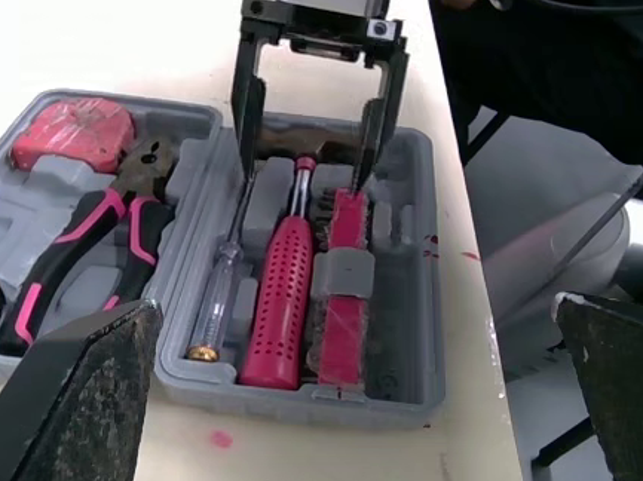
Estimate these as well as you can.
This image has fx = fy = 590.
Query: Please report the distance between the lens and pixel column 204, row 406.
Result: It's roughly 0.225 m from the lens.
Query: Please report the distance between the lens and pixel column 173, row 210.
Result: It's roughly 0.285 m from the lens.
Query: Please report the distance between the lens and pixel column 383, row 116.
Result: It's roughly 0.284 m from the lens.
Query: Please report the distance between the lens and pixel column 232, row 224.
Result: It's roughly 0.282 m from the lens.
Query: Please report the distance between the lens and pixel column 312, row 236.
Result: It's roughly 0.283 m from the lens.
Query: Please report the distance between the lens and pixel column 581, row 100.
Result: It's roughly 0.883 m from the lens.
